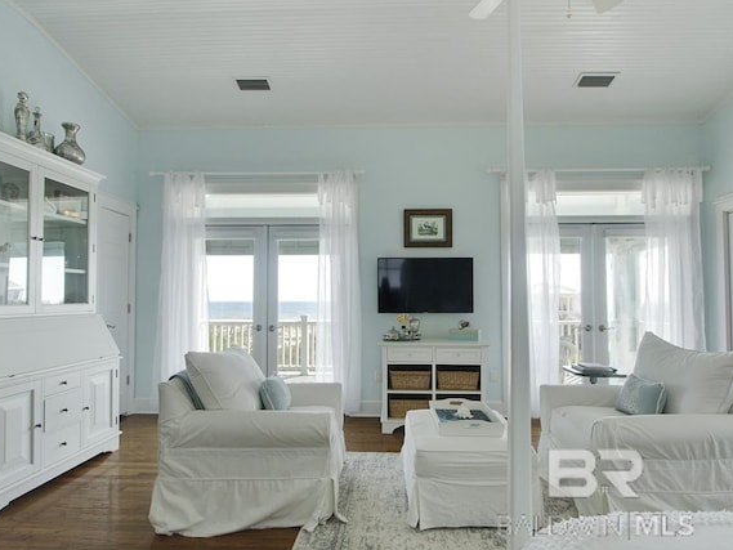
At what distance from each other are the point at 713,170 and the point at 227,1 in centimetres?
450

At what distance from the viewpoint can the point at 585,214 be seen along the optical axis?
15.9 ft

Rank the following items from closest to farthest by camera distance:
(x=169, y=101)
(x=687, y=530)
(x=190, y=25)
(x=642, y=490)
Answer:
(x=687, y=530) → (x=642, y=490) → (x=190, y=25) → (x=169, y=101)

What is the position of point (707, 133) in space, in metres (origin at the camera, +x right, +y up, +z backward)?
(3.28, 1.36, -4.61)

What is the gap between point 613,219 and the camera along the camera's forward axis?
15.5 feet

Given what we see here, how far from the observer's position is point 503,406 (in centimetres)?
455

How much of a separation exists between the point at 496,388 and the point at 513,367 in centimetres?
343

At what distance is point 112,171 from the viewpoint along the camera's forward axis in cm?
433

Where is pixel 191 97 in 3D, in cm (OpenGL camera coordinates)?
(-159, 161, -424)

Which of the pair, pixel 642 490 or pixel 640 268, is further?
pixel 640 268

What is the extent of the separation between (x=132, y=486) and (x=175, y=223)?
2568 millimetres

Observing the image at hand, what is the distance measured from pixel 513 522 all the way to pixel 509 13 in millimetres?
1564

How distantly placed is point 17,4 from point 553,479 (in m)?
4.55

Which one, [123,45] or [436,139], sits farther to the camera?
[436,139]

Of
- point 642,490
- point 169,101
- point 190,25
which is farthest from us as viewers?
point 169,101

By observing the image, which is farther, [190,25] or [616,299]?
[616,299]

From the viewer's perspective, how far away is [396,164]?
474 centimetres

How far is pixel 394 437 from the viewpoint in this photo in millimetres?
3922

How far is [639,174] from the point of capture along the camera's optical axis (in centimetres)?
467

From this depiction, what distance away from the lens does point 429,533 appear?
7.25 ft

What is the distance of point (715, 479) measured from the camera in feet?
7.15

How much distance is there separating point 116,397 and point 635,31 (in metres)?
4.69

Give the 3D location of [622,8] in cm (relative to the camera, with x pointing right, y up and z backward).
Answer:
(171, 178, -320)
